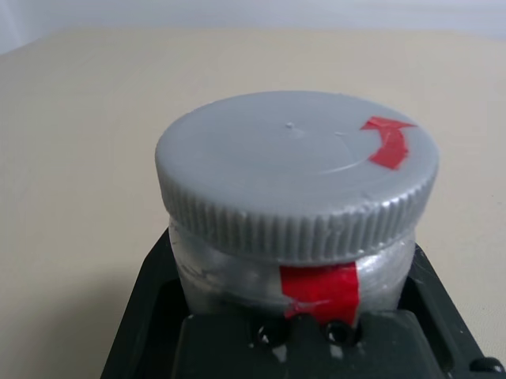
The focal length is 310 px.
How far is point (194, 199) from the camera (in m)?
0.058
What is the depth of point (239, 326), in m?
0.061
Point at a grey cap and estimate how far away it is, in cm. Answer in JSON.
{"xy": [290, 178], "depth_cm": 5.9}
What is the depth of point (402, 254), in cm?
7.0
